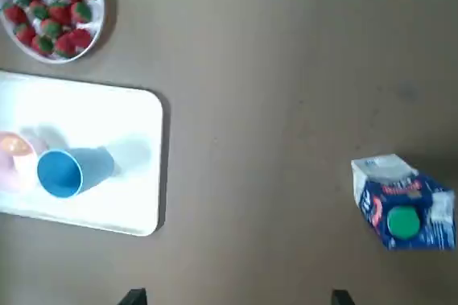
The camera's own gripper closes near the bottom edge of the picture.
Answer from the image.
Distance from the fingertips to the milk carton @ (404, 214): two hundred forty-six millimetres.
